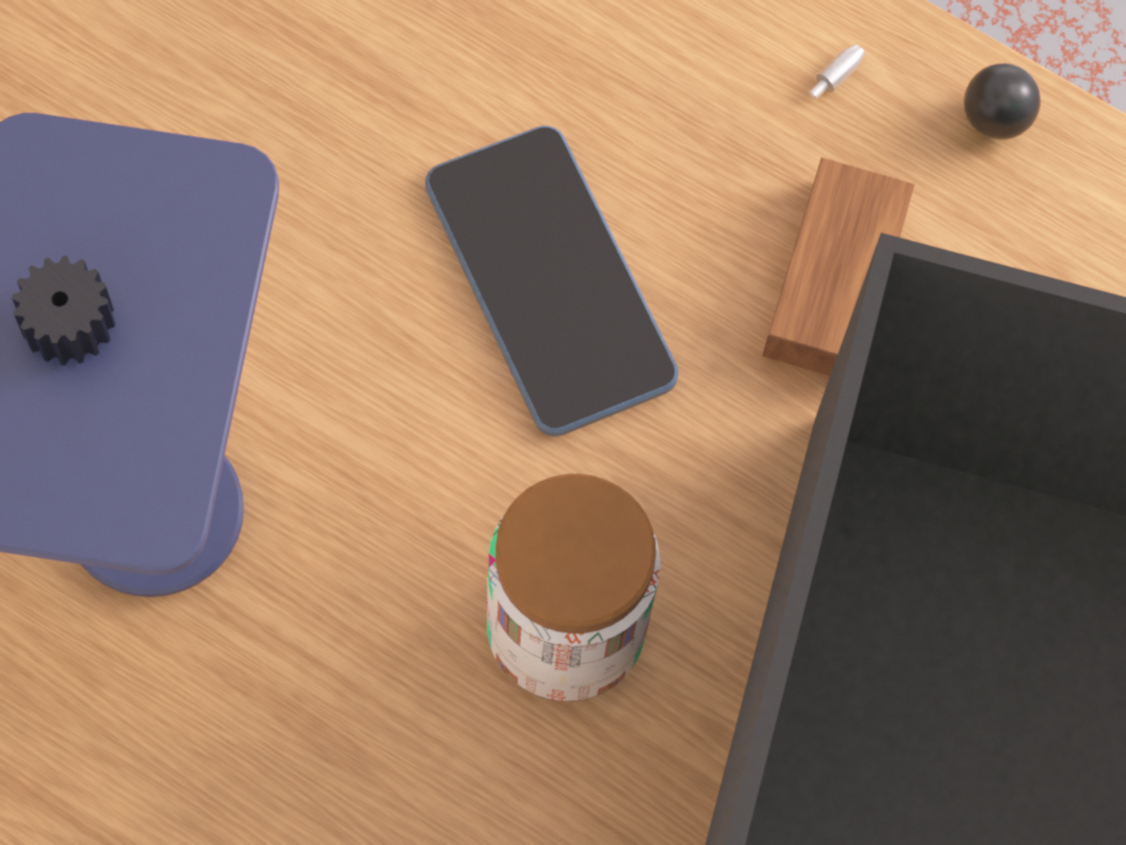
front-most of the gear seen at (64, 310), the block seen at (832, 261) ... gear
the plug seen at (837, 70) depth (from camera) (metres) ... 1.33
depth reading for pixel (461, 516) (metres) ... 1.25
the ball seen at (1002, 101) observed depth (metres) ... 1.30
